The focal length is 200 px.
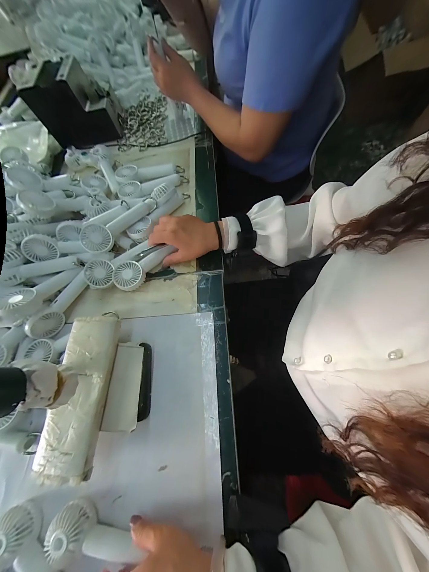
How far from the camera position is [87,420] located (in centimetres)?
27.3

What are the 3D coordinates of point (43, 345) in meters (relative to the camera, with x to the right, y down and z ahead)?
(-0.303, 0.104, 0.349)

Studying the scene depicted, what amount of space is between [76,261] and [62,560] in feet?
1.403

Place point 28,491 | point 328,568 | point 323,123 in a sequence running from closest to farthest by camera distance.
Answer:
point 328,568 < point 28,491 < point 323,123

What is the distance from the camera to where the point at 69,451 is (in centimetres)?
26.2

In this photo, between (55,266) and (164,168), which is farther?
(164,168)

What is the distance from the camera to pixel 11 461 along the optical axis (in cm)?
32.6

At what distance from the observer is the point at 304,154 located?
1.846 feet

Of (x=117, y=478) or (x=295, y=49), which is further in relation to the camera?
(x=295, y=49)

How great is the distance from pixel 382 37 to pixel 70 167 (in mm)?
2313

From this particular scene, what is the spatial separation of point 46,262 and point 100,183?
23.3cm

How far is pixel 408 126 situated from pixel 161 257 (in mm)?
1910

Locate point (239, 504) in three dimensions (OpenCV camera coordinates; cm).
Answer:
(3.1, 27.2, 24.6)

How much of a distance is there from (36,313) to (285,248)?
1.505ft

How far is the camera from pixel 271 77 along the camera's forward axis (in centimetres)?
37.0

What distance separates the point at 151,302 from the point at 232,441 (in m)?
0.260

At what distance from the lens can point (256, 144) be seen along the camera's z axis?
0.458 metres

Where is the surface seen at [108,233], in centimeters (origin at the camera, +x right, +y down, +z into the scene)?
(-21.1, -10.4, 39.3)

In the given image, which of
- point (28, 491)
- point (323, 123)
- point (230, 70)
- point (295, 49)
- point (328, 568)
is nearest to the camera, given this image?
point (328, 568)

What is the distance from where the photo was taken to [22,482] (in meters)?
0.308

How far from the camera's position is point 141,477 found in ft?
0.934

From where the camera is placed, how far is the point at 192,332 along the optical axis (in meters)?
0.354

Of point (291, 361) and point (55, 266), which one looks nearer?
point (291, 361)
